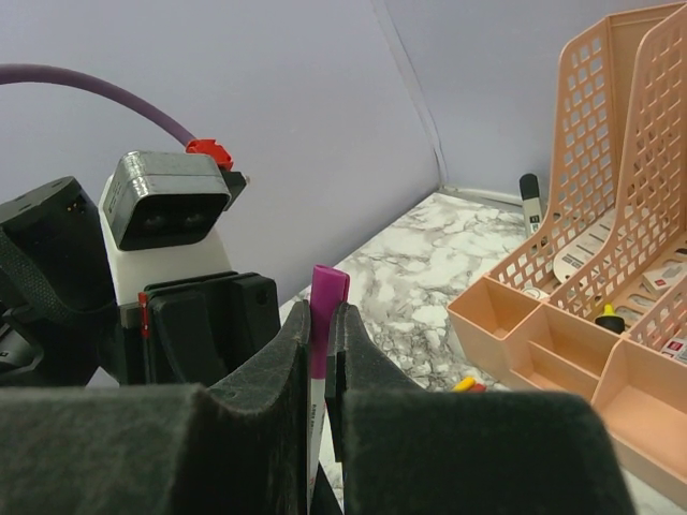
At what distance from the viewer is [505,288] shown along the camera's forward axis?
0.463 meters

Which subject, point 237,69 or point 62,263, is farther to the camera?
point 237,69

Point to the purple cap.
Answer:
[327,288]

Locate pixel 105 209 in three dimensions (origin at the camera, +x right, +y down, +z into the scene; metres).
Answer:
(-0.103, -0.021, 0.181)

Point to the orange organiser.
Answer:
(601, 247)

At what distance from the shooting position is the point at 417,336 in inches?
22.95

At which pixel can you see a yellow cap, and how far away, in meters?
(462, 382), 0.486 meters

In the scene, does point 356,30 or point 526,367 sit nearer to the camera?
point 526,367

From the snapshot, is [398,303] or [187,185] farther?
[398,303]

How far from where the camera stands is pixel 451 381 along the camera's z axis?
0.503 metres

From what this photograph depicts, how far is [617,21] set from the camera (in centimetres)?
45.3

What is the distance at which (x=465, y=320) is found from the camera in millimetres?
450

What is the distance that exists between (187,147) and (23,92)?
500 millimetres

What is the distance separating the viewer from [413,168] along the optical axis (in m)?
0.875

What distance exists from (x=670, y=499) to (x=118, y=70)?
0.775m

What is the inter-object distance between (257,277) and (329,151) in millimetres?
596

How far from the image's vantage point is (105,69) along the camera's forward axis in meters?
0.577

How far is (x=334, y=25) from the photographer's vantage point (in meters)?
0.712

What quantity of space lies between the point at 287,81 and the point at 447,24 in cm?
27.0

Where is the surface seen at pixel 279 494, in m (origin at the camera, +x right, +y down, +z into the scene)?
(-0.010, 0.037, 0.066)
